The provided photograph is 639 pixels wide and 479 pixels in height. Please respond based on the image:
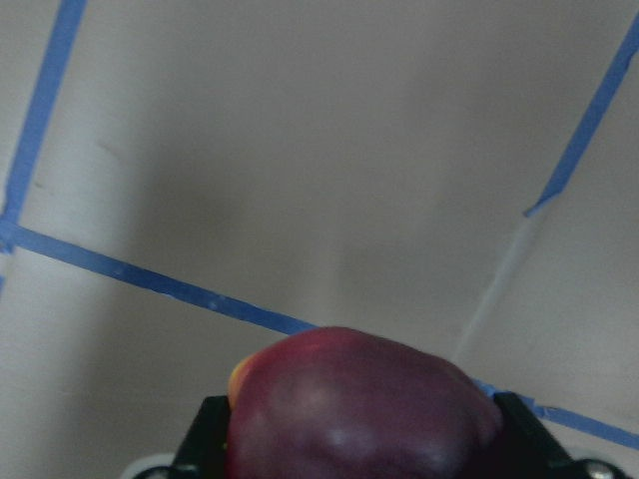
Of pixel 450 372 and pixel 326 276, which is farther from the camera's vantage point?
pixel 326 276

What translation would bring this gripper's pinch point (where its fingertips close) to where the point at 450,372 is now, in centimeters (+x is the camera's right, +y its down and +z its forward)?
(3.6, -0.8, 1.3)

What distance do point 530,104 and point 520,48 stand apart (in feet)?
0.080

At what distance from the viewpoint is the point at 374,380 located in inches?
6.04

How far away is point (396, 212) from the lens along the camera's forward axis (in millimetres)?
216

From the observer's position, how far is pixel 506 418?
13.4 centimetres

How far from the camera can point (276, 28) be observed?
0.632ft

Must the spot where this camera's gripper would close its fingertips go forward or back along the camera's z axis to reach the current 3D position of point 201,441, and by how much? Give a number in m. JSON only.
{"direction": "back", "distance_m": 0.040}

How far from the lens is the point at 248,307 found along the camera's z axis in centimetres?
22.3

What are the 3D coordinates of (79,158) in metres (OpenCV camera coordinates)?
(-0.105, -0.036, 0.200)

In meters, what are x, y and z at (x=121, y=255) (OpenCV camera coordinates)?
(-0.092, 0.007, 0.212)

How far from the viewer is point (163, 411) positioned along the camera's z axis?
23.4cm

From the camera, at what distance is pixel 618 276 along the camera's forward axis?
9.18 inches

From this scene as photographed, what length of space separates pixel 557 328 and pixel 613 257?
4.5cm

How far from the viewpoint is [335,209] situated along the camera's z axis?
0.701 feet

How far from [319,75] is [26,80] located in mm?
121

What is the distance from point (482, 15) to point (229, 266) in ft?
0.516

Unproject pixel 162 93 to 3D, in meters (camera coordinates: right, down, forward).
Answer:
(-0.067, -0.063, 0.195)

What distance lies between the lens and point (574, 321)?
0.238m

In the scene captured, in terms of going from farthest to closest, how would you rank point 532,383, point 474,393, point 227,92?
point 532,383, point 227,92, point 474,393

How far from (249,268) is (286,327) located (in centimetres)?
3.5

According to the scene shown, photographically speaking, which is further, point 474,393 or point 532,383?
point 532,383

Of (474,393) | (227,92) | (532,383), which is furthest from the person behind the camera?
(532,383)

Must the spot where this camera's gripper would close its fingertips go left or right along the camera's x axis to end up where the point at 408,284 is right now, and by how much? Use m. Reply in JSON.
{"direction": "right", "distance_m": 0.030}

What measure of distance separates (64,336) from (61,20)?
0.459ft

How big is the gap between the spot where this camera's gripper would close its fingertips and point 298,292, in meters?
0.075
